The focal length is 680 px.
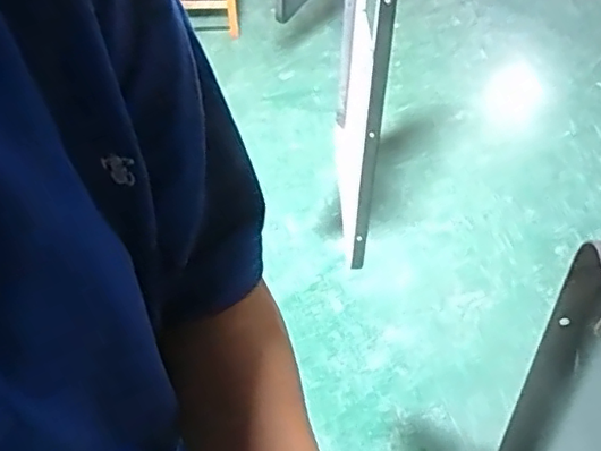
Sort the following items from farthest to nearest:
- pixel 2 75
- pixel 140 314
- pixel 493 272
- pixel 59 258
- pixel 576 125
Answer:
pixel 576 125 > pixel 493 272 > pixel 140 314 > pixel 59 258 > pixel 2 75

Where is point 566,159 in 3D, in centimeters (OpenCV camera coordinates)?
(91.1, -22.7, 223.9)

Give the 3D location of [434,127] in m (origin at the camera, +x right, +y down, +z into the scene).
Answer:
(0.489, -0.353, 2.412)

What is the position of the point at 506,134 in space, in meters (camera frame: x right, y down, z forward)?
(0.754, -0.333, 2.414)

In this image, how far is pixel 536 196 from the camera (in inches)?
81.16

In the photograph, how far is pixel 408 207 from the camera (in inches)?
80.96

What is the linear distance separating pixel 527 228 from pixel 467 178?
30.9 cm

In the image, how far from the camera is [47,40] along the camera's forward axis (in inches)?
10.17

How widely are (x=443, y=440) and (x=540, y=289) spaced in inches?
22.10

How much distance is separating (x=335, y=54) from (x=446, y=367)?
1.576 meters

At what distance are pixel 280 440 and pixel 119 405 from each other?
0.246 feet

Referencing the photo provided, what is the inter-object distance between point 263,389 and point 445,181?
6.240ft

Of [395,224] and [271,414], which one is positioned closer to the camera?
[271,414]

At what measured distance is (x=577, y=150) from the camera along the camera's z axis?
226.7 centimetres

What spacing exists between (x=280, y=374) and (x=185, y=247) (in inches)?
3.16

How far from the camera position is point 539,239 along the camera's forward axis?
1.934 meters

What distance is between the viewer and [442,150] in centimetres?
231.5

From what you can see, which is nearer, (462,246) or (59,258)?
(59,258)

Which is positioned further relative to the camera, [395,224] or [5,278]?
[395,224]

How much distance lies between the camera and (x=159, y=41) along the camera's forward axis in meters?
0.295

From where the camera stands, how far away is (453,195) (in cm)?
211.7

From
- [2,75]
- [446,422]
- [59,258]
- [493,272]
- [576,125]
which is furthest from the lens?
[576,125]

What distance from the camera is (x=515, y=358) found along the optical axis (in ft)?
5.357
